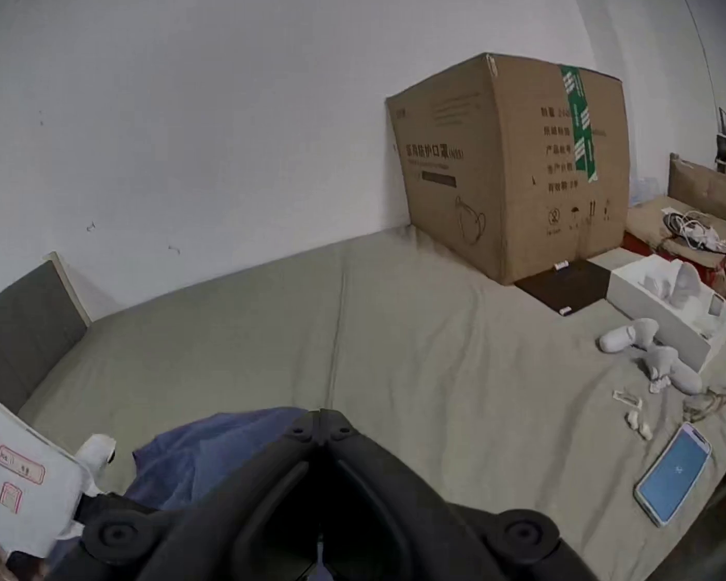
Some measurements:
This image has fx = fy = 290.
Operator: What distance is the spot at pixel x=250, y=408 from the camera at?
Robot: roughly 43.5 centimetres
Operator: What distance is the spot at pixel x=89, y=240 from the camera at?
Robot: roughly 84.5 centimetres
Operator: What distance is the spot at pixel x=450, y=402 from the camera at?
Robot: roughly 39.6 centimetres
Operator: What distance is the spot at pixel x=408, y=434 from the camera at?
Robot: roughly 36.1 centimetres
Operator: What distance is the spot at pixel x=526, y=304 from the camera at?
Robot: roughly 56.3 centimetres
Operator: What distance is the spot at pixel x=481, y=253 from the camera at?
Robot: roughly 71.7 centimetres
